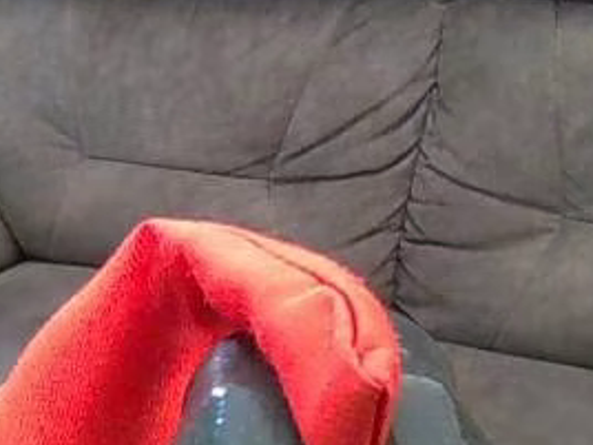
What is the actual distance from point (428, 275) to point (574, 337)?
0.15 meters

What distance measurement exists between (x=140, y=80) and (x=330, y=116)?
0.703 feet

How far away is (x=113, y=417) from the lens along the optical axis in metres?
0.10

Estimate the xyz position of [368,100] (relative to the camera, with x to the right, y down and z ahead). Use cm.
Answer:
(6.8, -11.9, 89.2)

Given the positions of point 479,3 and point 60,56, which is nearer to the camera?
point 479,3

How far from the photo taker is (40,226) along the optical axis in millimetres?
1014

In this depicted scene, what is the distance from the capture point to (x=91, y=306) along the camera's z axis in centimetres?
9.7

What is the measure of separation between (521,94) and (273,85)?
24.2 cm

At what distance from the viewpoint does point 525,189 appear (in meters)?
0.83

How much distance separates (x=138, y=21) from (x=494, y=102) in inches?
15.27

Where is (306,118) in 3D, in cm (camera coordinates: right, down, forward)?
(0.8, -10.4, 90.9)

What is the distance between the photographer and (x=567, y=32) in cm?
81.5

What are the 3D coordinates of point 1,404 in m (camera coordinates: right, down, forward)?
(-0.033, 0.020, 0.099)

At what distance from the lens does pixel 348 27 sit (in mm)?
901

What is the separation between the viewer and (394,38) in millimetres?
887

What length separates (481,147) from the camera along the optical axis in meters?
0.85

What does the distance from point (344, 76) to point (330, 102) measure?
2.9 centimetres

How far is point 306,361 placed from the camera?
0.07 meters

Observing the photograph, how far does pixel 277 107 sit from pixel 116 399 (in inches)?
32.75
